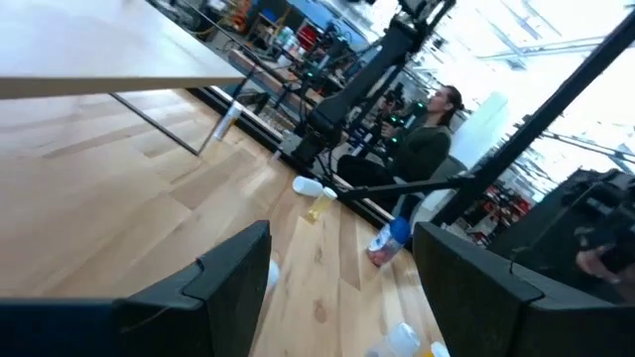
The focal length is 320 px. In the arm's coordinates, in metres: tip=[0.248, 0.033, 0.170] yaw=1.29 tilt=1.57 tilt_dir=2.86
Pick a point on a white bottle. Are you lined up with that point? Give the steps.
White bottle: at (398, 341)
Spot straight below the gripper: below the image
Offset right in the image ≈ 0.199 m
Offset up in the image ≈ 0.176 m
Image right, in the arm's axes = (cos(yaw), sin(yaw)) = (cos(1.29), sin(1.29)) = (0.277, 0.961)
Image up, in the arm's axes = (-sin(yaw), cos(yaw)) = (-0.961, 0.277)
Move = offset right × image right + offset up × image up = 0.199 × (0.277, 0.961) + 0.176 × (-0.961, 0.277) = (-0.114, 0.240) m
New position = tip + move = (0.248, 0.033) + (-0.114, 0.240) = (0.134, 0.273) m
Distance to move = √((-0.114)² + 0.240²) = 0.266 m
Lined up (within 0.02 m)? 0.266 ≥ 0.02, so no
